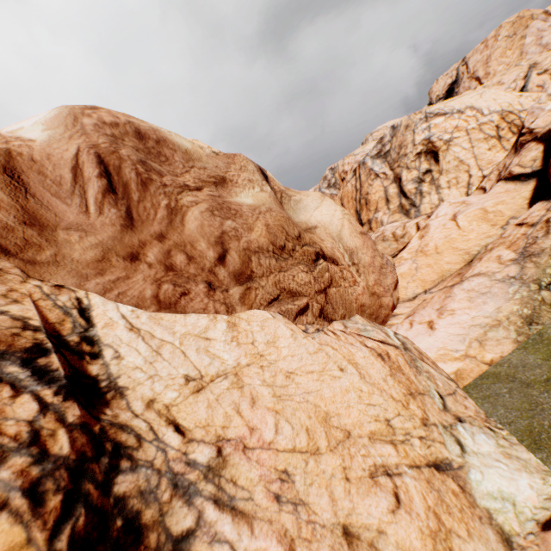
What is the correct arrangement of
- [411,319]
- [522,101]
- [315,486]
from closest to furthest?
[315,486]
[411,319]
[522,101]

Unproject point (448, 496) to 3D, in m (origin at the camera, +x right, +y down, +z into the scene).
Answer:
(3.27, 4.16, 5.20)

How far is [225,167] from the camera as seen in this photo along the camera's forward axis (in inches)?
445

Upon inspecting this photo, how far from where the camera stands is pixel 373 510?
463 centimetres

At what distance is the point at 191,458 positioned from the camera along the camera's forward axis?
4723 millimetres

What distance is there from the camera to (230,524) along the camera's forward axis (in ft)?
14.2

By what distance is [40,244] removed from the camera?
671cm

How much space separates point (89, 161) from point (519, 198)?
734 inches

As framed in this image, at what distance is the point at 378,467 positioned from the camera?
5.30 m

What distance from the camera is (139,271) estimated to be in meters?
7.23

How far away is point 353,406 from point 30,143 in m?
10.5

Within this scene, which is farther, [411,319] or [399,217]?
[399,217]

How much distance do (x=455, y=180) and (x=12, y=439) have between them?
100 feet

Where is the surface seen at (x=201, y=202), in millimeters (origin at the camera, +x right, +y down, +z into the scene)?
(-2390, -2362, 8945)

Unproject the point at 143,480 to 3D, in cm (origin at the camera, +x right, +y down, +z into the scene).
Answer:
(-197, 305, 410)

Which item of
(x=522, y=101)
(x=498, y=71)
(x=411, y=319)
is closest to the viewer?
(x=411, y=319)

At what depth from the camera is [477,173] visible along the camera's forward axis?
77.4 ft

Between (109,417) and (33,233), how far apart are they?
4942mm

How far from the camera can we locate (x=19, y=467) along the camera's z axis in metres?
3.21

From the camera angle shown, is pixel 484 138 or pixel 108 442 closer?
pixel 108 442

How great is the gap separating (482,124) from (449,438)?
27.3 metres

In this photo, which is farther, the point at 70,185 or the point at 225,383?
the point at 70,185

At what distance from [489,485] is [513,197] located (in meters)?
14.4
